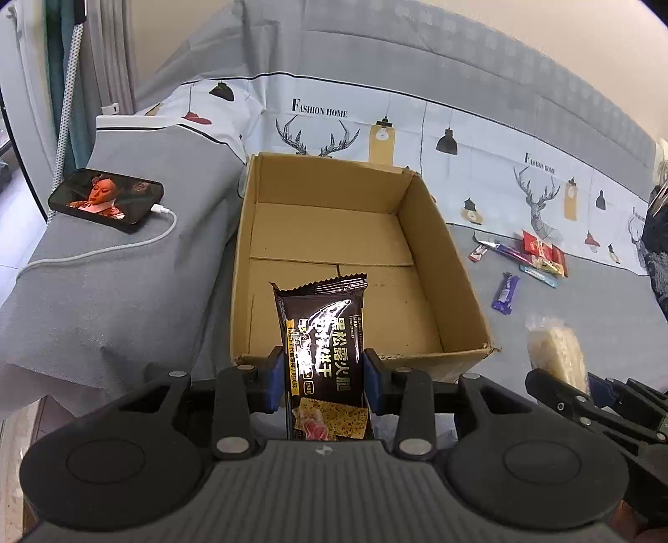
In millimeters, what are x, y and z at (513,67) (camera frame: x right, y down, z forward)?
(475, -542, 544)

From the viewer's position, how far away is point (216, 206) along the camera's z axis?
432 millimetres

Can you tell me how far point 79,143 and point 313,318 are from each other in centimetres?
87.5

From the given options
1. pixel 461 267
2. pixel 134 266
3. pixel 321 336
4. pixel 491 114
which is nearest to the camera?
pixel 321 336

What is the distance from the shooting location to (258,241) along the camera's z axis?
0.47 metres

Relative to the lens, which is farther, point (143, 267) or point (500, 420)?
point (143, 267)

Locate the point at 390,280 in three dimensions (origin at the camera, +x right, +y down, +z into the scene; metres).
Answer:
(0.098, 0.001, 0.469)

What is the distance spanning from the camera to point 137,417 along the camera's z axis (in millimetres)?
62

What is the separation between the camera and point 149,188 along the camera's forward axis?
0.31 m

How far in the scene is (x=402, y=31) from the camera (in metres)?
0.52

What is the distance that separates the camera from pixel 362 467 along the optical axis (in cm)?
5.3

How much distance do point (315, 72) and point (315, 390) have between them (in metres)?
0.66

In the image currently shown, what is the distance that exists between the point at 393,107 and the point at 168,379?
0.71 m

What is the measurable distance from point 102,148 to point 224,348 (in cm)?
36.3

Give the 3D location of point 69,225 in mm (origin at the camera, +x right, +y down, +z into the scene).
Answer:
(-297, -63, 264)

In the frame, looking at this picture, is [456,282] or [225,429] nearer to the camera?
[225,429]

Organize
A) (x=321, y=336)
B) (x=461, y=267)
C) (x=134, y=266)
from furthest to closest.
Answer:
(x=461, y=267) → (x=134, y=266) → (x=321, y=336)

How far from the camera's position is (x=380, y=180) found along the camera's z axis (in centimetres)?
50.6

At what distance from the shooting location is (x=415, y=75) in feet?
1.91

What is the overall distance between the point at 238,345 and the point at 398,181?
1.260 ft

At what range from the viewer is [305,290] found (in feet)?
0.49

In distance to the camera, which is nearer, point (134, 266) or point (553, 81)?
point (134, 266)

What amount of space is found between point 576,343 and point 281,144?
2.065ft
